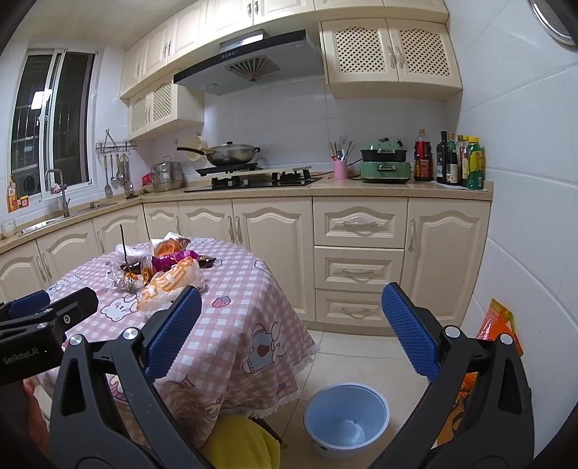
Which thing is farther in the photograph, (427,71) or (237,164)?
(237,164)

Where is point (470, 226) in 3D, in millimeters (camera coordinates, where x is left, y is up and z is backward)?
(-771, 22, -725)

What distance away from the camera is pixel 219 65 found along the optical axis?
3.195 feet

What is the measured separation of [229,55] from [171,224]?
1.063 meters

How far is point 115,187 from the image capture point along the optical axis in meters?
1.532

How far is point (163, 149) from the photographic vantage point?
1823 millimetres

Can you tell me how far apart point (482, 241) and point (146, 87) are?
8.351 feet

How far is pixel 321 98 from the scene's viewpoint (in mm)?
1265

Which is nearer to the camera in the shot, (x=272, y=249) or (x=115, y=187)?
(x=272, y=249)

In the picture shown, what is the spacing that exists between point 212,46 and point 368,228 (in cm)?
146.1

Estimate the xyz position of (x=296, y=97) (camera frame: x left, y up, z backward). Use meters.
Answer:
(-0.051, 0.920, -1.315)

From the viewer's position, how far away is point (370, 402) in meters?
0.529

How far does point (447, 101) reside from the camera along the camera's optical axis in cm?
95.3

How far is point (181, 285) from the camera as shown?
313mm

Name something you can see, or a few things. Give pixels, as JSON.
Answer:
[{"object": "orange bag", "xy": [499, 325]}, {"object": "yellow stool", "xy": [242, 445]}, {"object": "pale blue bin", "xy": [346, 416]}]

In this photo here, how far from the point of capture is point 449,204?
739mm

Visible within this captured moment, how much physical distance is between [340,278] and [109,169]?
6.598 feet

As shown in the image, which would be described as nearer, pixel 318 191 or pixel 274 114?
pixel 318 191
